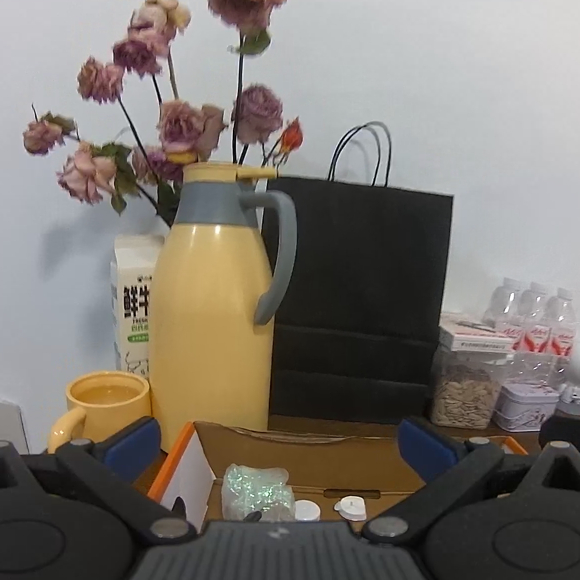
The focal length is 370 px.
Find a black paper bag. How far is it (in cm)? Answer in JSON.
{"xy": [356, 319], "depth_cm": 49.5}
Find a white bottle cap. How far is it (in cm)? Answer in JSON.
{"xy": [306, 510], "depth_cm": 30.8}
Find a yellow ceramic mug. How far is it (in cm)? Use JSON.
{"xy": [98, 393], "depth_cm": 39.7}
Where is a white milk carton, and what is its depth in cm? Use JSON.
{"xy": [131, 267], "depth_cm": 43.3}
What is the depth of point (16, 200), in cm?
60.2
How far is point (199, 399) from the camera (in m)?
0.369
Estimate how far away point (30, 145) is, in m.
0.396
